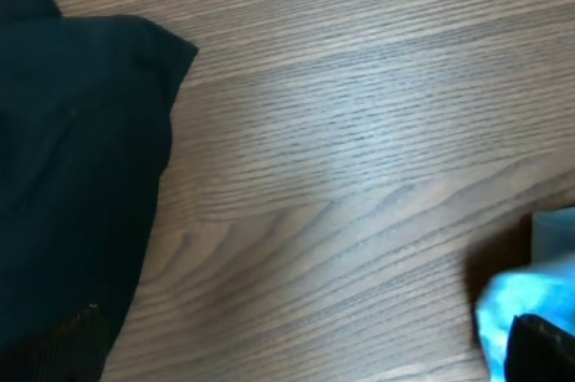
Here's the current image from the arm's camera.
Seen from the camera, the black garment @ (5, 103) lies at a depth of 28.0cm.
